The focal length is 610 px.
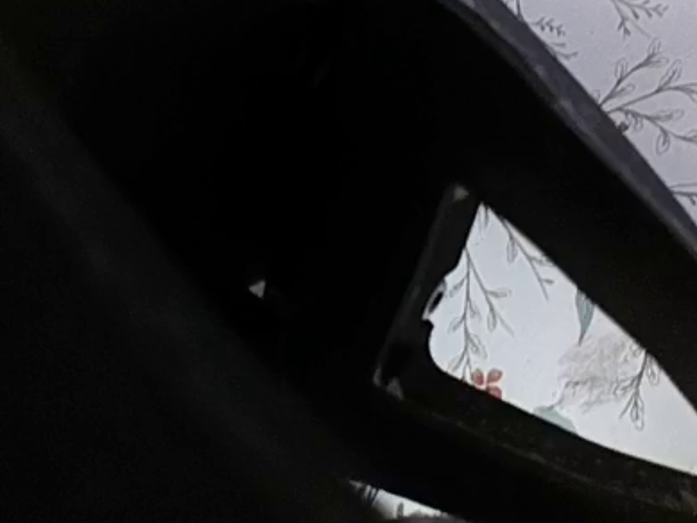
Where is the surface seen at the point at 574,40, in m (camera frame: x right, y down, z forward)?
(0.098, -0.096, 0.242)

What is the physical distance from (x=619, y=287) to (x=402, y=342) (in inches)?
1.15

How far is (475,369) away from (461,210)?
148mm

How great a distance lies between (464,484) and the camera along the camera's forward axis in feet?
0.23

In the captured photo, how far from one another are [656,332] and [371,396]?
36mm

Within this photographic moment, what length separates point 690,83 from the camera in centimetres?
19.3

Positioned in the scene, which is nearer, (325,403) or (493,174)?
(493,174)

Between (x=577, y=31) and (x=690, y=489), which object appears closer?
(x=690, y=489)

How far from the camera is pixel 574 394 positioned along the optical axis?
177mm

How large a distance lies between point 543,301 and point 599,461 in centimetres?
14.0

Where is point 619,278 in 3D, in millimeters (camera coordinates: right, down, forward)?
(25, 2, 54)

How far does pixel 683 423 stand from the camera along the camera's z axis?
0.15 m

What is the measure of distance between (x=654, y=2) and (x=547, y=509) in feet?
0.76

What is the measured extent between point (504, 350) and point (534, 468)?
14.1 cm

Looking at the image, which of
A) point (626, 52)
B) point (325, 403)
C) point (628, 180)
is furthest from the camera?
point (626, 52)

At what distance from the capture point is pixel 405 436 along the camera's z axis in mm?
74

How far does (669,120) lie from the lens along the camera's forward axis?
193mm

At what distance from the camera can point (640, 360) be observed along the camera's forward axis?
0.548 ft

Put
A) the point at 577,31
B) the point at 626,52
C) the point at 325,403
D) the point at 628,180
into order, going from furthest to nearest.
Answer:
the point at 577,31 → the point at 626,52 → the point at 325,403 → the point at 628,180

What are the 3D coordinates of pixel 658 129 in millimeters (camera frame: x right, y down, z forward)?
(110, -47, 195)

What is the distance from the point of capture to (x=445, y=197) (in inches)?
2.50

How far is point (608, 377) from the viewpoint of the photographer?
0.564 ft
